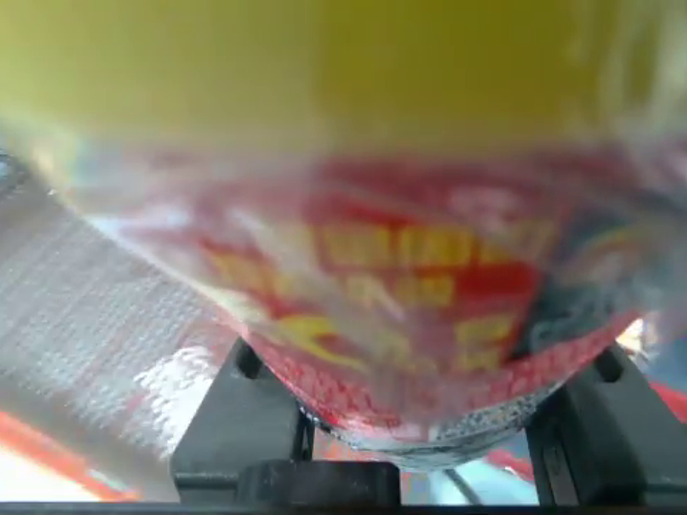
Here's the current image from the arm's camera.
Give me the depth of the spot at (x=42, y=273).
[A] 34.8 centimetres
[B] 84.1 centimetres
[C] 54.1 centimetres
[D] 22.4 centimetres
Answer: [C] 54.1 centimetres
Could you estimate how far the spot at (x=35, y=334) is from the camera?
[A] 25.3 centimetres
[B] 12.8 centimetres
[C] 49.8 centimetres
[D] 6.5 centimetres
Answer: [C] 49.8 centimetres
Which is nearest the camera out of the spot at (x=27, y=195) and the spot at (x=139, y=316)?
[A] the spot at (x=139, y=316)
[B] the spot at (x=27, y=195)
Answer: [A] the spot at (x=139, y=316)
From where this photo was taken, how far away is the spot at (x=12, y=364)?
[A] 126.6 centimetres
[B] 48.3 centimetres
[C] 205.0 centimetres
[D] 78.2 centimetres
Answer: [B] 48.3 centimetres
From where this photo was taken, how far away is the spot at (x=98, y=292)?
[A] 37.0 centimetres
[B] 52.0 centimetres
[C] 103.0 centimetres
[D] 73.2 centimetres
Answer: [B] 52.0 centimetres
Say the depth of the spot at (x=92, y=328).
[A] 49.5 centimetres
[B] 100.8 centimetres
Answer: [A] 49.5 centimetres
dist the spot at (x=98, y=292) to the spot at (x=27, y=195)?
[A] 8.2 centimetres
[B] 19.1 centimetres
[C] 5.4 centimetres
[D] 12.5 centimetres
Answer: [B] 19.1 centimetres
